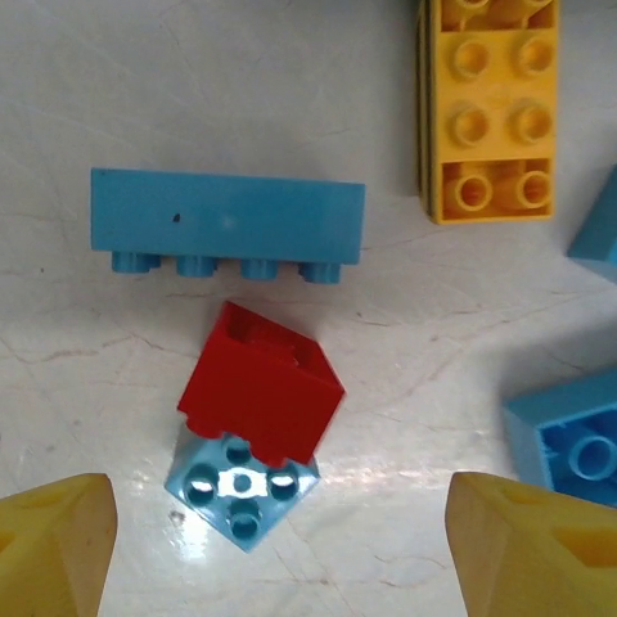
Scanning this photo from bottom to top, which of the long blue brick seen at (228, 219) or the small blue brick seen at (242, 486) do you reach last? -> the long blue brick
If the photo were read like a map with north at the top, which of the small blue brick seen at (242, 486) or the long blue brick seen at (228, 219) would be further north? -> the long blue brick
